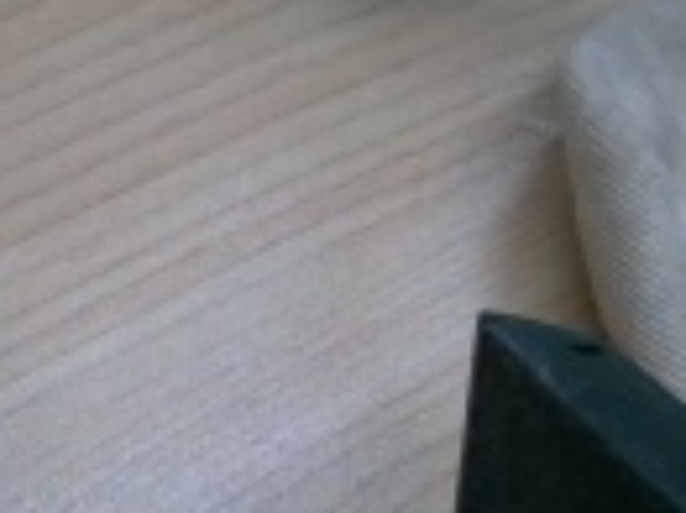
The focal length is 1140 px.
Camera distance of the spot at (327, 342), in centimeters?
15.5 cm

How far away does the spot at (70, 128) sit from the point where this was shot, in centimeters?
17.3 cm

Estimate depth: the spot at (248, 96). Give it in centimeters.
18.4 cm

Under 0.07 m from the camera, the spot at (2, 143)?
no

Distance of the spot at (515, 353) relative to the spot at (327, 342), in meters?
0.062 m

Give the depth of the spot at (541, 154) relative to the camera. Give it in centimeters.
18.6 cm

